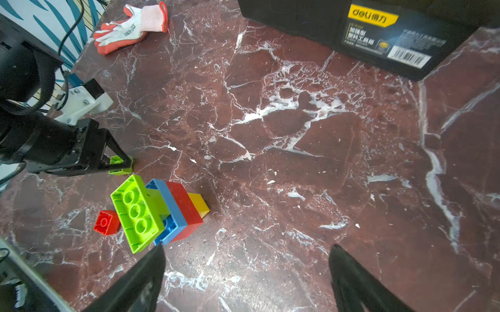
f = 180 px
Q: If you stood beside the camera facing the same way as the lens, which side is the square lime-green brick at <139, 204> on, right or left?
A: Left.
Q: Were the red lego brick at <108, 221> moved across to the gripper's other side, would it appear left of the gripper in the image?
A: No.
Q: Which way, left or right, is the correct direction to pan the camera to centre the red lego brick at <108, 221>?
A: Left.
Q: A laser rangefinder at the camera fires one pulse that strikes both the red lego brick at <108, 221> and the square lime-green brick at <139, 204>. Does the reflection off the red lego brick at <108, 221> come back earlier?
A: No.
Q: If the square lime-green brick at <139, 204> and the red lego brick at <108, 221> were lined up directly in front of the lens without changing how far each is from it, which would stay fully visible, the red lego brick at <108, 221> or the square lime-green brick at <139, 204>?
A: The square lime-green brick.
